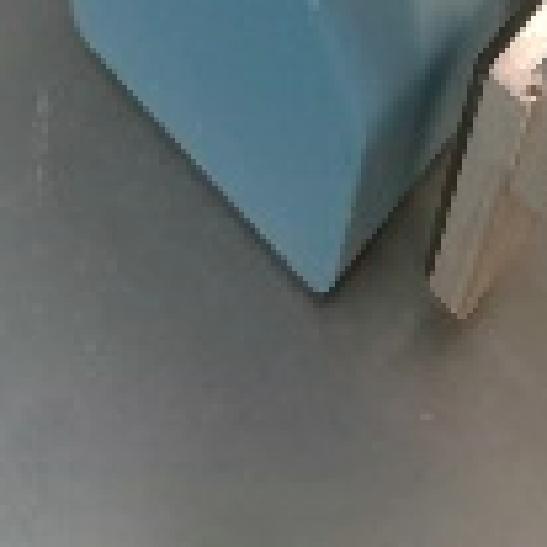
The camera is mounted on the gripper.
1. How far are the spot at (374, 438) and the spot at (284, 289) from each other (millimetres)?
24 mm
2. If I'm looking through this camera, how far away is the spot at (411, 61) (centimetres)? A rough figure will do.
11 cm
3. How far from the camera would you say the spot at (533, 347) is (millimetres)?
139 mm
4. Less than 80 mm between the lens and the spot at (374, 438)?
nope
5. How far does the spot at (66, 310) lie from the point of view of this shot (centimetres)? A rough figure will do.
14 cm
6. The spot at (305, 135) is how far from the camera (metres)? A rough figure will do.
0.12 m
